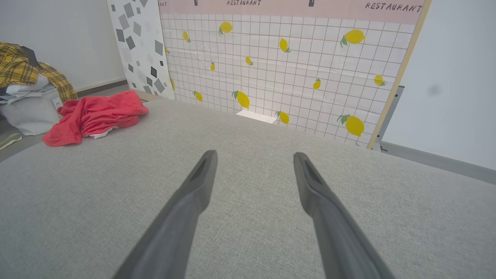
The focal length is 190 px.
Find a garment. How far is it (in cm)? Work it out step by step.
Pixel: (93, 114)
Edge pixels: (85, 96), (98, 134)
Size in the image = √((98 - 85)² + (134 - 96)²) = 40 px
Physical size ≈ 8.9 cm
Depth = focal length × physical size / size in the image = 190 × 8.9 / 40 = 42.3 cm
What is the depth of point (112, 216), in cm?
26.0
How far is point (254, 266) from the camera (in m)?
0.209
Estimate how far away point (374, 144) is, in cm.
84.3
